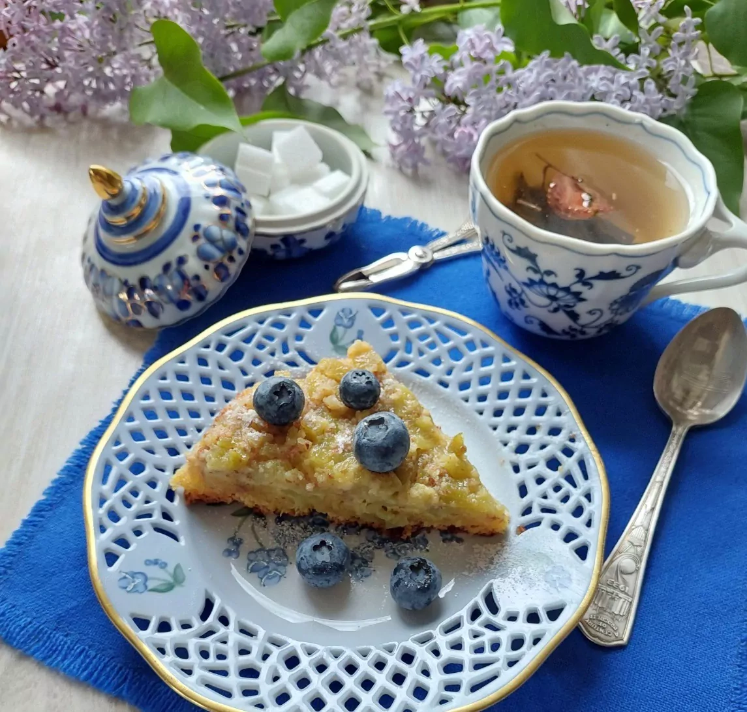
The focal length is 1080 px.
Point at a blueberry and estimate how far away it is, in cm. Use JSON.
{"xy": [381, 442], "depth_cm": 37.3}
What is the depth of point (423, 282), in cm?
46.0
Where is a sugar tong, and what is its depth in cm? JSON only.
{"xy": [411, 259], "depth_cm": 46.1}
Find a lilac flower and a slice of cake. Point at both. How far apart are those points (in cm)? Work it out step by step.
Lilac flower: at (509, 87), depth ≈ 47.3 cm
Slice of cake: at (333, 458), depth ≈ 38.5 cm
Offset in the image plane ≈ 17.0 cm
Depth offset = 47.3 − 38.5 = 8.8 cm
Distance = √(offset in the image plane² + depth offset²) = √(17.0² + 8.8²) = 19.1 cm
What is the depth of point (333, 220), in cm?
44.5
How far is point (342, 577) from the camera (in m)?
0.373
